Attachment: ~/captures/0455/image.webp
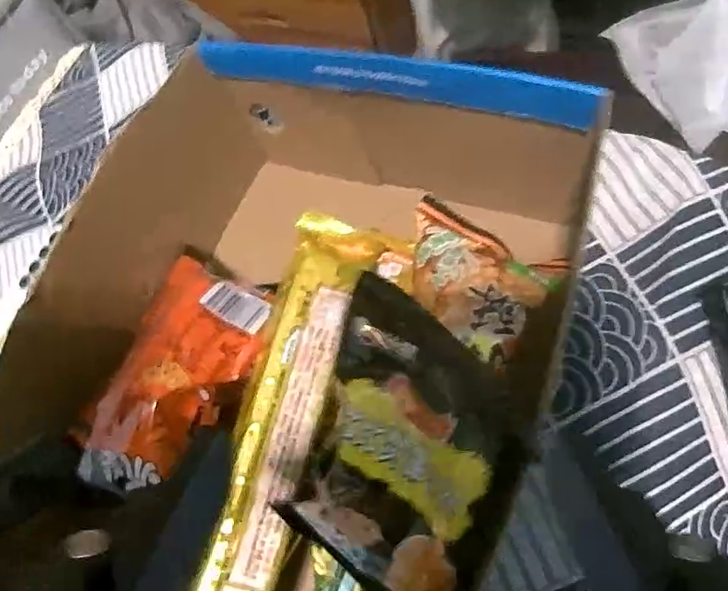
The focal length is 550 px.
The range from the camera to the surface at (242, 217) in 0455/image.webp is 0.351 metres.
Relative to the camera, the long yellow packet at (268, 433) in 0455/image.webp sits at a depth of 0.218 metres.
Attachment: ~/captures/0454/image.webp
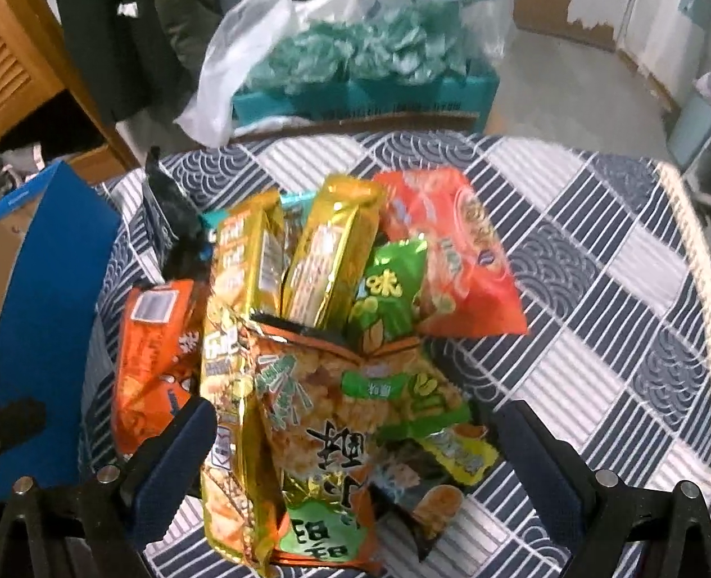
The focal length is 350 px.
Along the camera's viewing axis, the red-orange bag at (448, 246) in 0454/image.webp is 0.237 metres out.
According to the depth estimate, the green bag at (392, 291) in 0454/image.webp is 0.206 metres from the camera.
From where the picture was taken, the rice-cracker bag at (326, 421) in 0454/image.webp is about 0.142 metres away.
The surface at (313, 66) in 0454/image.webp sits 0.297 metres from the camera.
